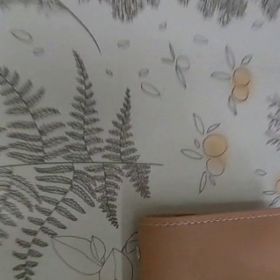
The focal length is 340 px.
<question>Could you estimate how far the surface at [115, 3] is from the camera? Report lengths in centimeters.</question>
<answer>15.8 cm</answer>
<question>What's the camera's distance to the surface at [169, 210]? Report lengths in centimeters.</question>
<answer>15.8 cm</answer>
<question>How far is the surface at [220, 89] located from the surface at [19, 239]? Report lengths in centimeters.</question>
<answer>11.5 cm</answer>
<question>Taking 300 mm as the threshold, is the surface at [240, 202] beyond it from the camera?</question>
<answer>No</answer>
